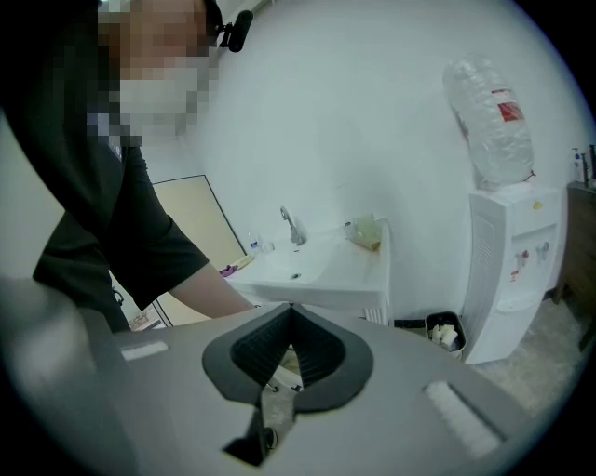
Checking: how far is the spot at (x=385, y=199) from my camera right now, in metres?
Approximately 0.61 m.
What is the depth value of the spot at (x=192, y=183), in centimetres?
Approximately 124 cm.
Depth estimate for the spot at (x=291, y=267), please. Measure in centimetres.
Approximately 84 cm.
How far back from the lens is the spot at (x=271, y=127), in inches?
Approximately 31 in.
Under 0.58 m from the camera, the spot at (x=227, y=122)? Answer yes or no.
No.
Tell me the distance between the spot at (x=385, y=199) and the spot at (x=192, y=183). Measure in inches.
Approximately 67 in.
